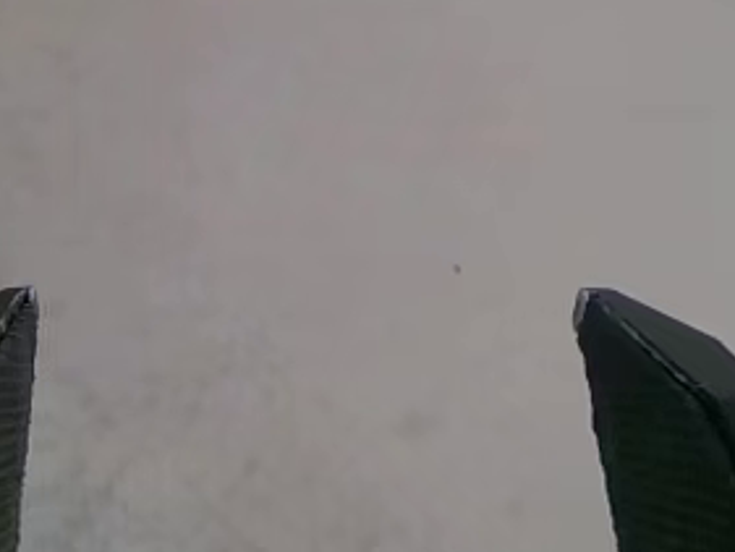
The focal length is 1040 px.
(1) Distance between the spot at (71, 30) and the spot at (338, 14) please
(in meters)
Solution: 0.072 meters.
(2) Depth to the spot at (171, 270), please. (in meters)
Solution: 0.216 meters.
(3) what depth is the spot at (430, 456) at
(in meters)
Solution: 0.198 meters.
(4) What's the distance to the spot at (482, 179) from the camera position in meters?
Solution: 0.245 meters.
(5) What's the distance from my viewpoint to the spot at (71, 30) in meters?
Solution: 0.259 meters.
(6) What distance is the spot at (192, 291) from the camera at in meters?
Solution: 0.213 meters.
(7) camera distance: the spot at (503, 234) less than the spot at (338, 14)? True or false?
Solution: True.
